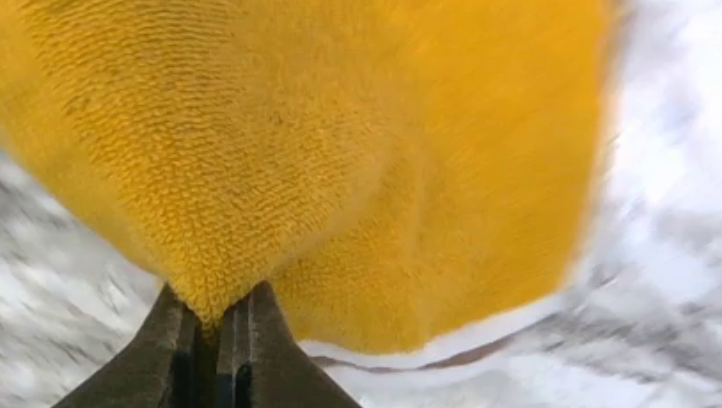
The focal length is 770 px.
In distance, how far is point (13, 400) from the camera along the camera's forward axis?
0.835 ft

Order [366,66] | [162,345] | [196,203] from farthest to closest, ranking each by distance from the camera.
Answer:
[366,66] → [196,203] → [162,345]

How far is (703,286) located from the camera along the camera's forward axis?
25.6cm

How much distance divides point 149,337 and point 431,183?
0.116 meters

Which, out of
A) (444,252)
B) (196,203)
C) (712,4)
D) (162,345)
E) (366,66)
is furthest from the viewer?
(712,4)

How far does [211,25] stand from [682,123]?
0.165 m

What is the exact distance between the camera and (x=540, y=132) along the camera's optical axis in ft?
0.746

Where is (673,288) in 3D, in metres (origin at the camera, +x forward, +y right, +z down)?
(0.256, 0.097, 0.026)

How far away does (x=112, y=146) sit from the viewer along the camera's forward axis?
128mm

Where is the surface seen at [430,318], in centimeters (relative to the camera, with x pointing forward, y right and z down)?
(21.4, 1.8, 3.1)

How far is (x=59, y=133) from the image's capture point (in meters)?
0.129

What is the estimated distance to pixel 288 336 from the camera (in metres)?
0.110

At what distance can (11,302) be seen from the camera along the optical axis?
0.822ft

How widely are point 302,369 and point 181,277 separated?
3.8 centimetres

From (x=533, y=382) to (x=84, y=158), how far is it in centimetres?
17.8

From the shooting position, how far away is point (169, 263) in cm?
12.7

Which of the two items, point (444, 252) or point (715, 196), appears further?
point (715, 196)

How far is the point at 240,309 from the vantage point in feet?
0.399

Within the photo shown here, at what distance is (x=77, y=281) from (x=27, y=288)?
0.018 m

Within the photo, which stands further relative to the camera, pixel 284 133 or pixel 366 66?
pixel 366 66

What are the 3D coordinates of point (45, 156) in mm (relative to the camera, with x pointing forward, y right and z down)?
(131, -56, -8)

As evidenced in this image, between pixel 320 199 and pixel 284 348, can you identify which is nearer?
pixel 284 348

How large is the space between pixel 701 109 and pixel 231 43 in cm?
16.4
